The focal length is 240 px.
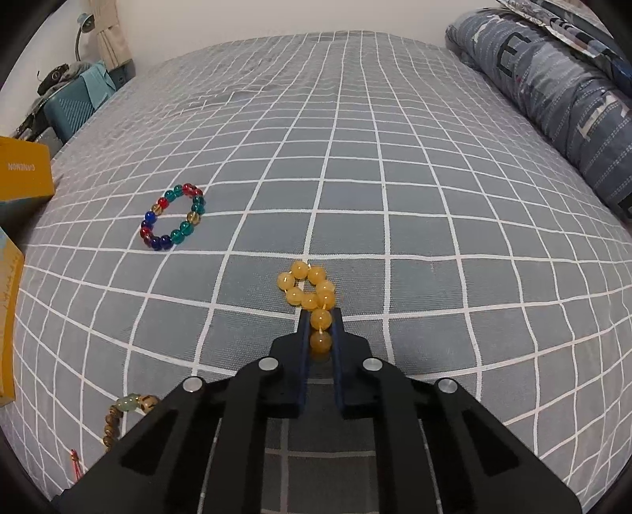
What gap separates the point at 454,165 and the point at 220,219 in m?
0.23

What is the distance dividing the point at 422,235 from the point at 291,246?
0.09 meters

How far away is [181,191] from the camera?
0.19m

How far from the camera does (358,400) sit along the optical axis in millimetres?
65

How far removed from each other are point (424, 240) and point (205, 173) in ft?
0.66

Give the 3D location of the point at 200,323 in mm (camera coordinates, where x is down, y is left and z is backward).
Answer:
(37, 69, -121)

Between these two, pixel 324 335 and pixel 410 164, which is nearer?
pixel 324 335

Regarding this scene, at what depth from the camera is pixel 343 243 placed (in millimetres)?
151

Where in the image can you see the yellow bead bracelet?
(310,291)

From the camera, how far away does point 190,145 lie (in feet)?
0.82

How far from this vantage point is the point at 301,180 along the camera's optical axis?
0.626 ft

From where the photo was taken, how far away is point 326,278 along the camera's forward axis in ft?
0.45

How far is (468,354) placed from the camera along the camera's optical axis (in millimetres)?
107

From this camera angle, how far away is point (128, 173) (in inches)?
8.93

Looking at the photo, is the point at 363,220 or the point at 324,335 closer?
the point at 324,335

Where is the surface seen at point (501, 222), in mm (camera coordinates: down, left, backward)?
(-30, -150, -163)

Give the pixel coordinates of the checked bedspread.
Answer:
(395,178)

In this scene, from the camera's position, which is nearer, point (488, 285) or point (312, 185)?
point (488, 285)

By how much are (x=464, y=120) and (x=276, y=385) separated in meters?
0.43
